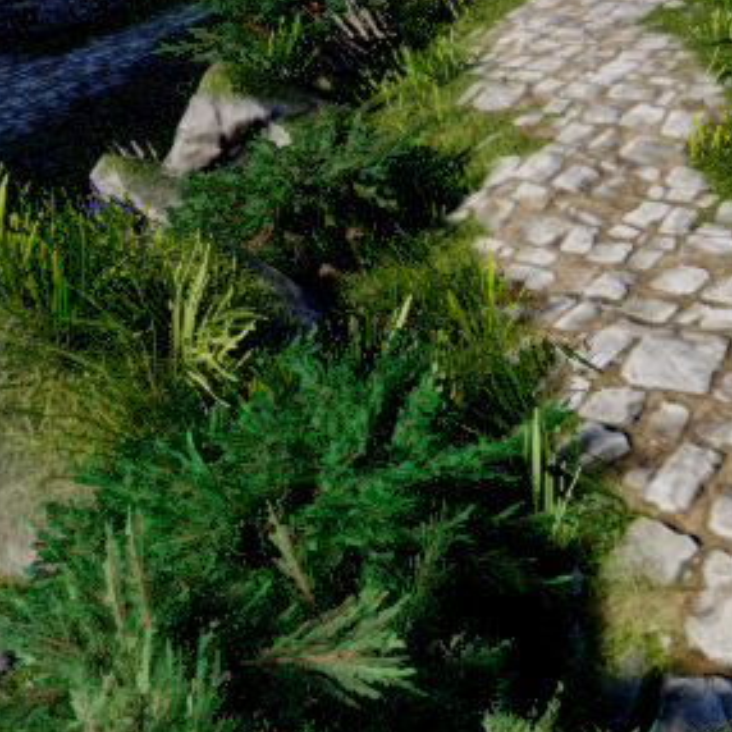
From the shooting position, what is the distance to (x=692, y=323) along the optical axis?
4.11m

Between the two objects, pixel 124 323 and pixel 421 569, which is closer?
pixel 421 569

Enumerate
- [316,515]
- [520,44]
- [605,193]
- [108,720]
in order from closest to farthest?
[108,720] < [316,515] < [605,193] < [520,44]

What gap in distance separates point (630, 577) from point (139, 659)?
177 cm

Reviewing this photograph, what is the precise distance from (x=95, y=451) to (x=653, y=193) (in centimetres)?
387

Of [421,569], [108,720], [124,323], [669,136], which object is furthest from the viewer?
[669,136]

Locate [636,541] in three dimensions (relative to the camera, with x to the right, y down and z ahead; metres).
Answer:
(1.00, 0.61, 3.14)

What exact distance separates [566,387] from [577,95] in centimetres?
373

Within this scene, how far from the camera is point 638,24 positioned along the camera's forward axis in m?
8.05

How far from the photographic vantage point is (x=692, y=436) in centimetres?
347

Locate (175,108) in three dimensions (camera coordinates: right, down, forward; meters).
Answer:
(-3.50, -4.82, 14.68)

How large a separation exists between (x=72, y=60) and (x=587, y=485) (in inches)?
697

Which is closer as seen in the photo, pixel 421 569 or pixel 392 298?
pixel 421 569

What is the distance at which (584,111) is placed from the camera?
646 centimetres

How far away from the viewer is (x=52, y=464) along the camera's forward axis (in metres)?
4.44

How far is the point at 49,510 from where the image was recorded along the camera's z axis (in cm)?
358

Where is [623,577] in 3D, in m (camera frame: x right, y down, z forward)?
(0.93, 0.72, 3.08)

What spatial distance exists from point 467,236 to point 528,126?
5.36 feet

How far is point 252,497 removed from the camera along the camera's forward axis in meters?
3.33

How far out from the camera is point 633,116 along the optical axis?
246 inches

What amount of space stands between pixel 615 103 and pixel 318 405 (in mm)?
4356

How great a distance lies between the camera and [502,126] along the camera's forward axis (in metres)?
6.59

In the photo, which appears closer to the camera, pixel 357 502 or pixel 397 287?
pixel 357 502
